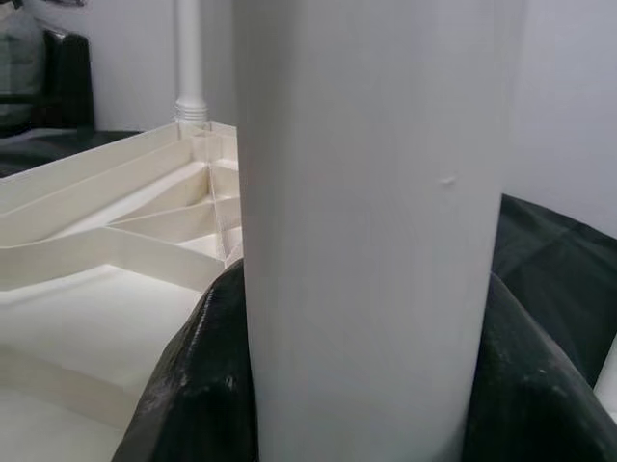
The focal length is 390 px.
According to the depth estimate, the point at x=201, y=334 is 60 mm from the camera.
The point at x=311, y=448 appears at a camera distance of 59 mm.
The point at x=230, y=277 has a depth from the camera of 72 mm.
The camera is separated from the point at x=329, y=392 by 56 mm.
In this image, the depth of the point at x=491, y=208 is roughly 58 mm.
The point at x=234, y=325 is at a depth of 61 mm.
